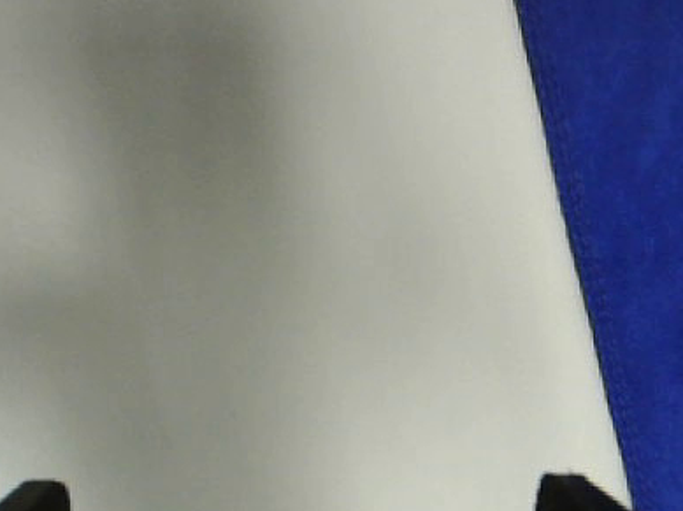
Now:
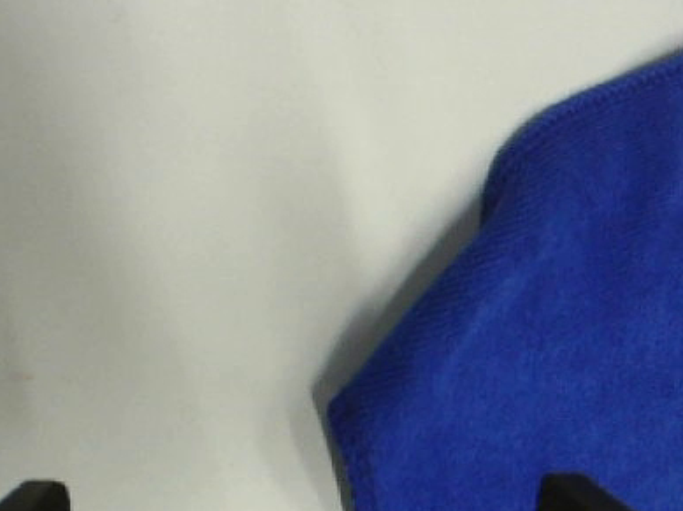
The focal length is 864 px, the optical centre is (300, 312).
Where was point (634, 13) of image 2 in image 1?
out of view
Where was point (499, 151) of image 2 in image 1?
out of view
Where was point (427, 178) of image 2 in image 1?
out of view
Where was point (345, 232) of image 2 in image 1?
out of view
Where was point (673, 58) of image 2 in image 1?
out of view
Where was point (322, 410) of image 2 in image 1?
out of view
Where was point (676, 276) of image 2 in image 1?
out of view
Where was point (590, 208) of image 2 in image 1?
out of view
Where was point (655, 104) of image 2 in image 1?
out of view
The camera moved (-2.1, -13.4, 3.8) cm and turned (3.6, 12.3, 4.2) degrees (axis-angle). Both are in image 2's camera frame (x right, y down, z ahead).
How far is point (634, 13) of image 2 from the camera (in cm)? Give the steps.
Match in image 1: out of view, so can't triangulate
Depth ≈ 21.0 cm
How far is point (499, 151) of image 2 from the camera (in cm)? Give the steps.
Match in image 1: out of view, so can't triangulate
Depth ≈ 19.6 cm
